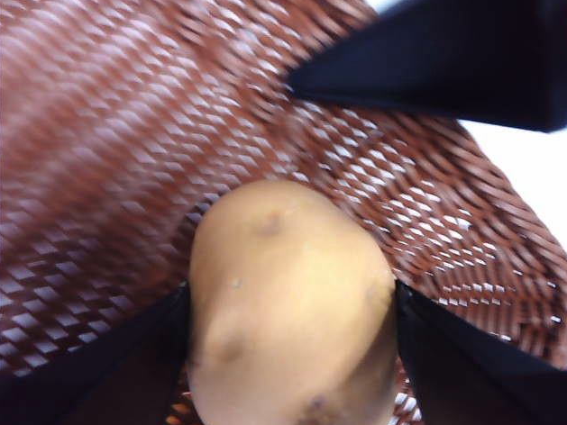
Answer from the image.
Distance of the potato located at (290, 307) relative to the wicker floor located at (115, 158)?
9.9cm
What's farther from the viewpoint: the surface at (349, 60) or the potato located at (290, 307)?
The surface at (349, 60)
Is it more than 34cm from the camera to the surface at (379, 66)? Return a boolean.
False
At what distance from the camera does the wicker floor located at (115, 158) appear?
16.2cm
Q: distance between the surface at (224, 53) and the surface at (297, 297)?
11.1cm
